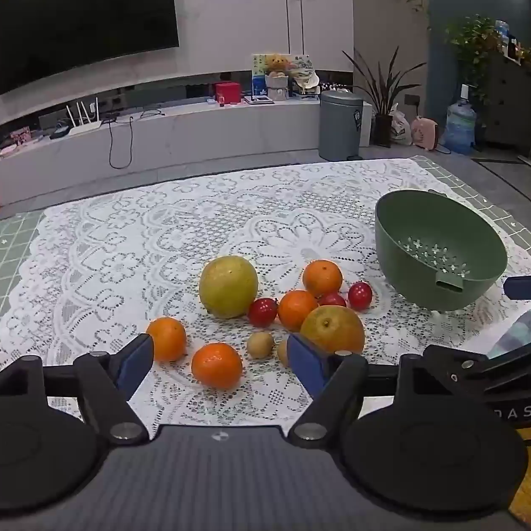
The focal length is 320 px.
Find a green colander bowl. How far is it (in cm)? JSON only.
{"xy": [441, 256], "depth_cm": 40.1}
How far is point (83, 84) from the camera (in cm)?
158.2
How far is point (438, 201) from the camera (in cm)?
38.8
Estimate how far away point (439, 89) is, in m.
1.885
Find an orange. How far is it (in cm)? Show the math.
Position in the image: (216, 362)
Opposite edges: (191, 360), (242, 369)
Size in pixels = sqrt((242 - 191)^2 + (369 - 360)^2) = 52 px
Physical size ≈ 4.7 cm
Depth = focal length * physical size / size in pixels = 320 * 4.7 / 52 = 28.9 cm
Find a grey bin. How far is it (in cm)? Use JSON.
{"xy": [340, 119], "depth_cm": 153.3}
